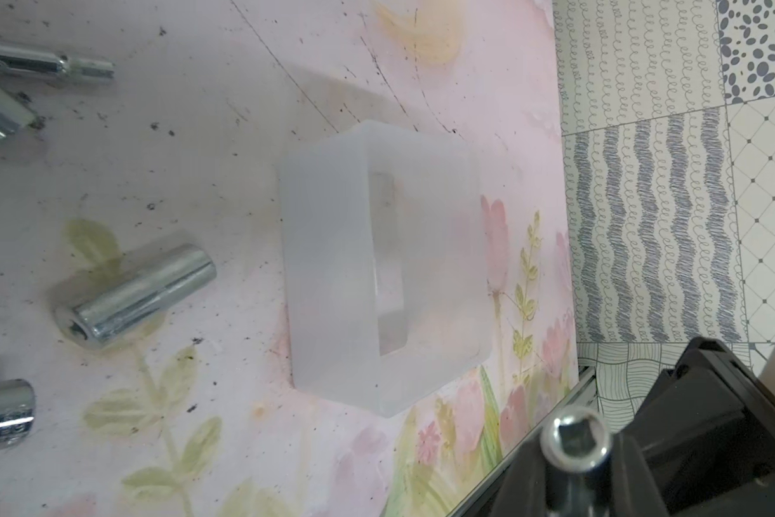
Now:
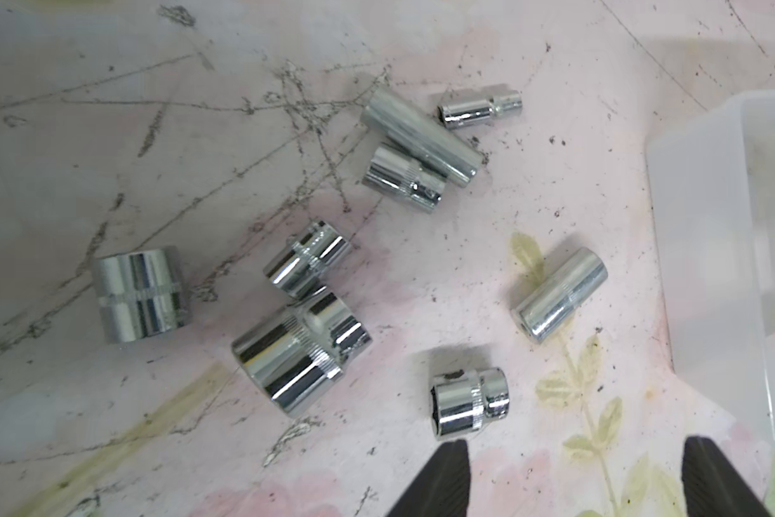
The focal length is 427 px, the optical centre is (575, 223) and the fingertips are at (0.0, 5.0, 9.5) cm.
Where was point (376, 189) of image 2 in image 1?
out of view
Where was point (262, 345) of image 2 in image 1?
out of view
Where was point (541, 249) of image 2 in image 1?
[119, 243]
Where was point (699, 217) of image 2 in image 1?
[330, 232]
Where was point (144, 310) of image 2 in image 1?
out of view
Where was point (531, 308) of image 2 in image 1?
[94, 303]
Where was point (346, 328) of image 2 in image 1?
out of view
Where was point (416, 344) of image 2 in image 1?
out of view
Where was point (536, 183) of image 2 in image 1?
[123, 168]
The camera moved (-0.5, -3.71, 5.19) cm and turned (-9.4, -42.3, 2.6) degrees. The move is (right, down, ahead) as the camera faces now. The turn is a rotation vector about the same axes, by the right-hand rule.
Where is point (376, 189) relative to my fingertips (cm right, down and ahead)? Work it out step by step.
Same point in image 1: out of view, so can't triangulate
Depth ≈ 16.7 cm
Right of the camera = (x − centre x) × depth / focal length = (376 − 575) × 16.7 / 427 = -7.8 cm
Down from the camera = (y − centre y) × depth / focal length = (189 − 223) × 16.7 / 427 = -1.3 cm
From the fingertips = (right, down, depth) − fingertips = (-7.8, -1.3, 16.7) − (0.0, 5.0, 9.5) = (-7.8, -6.3, 7.2) cm
Would the fingertips close on that exact spot? no
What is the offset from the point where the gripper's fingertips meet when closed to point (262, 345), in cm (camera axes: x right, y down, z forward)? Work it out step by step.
Same point in image 1: out of view, so can't triangulate
Depth ≈ 13.6 cm
Right of the camera ≈ -10.0 cm
Down from the camera ≈ 3.7 cm
From the fingertips = (right, down, depth) − fingertips = (-10.0, 3.7, 13.6) − (0.0, 5.0, 9.5) = (-10.0, -1.3, 4.1) cm
Would the fingertips close on that exact spot? no
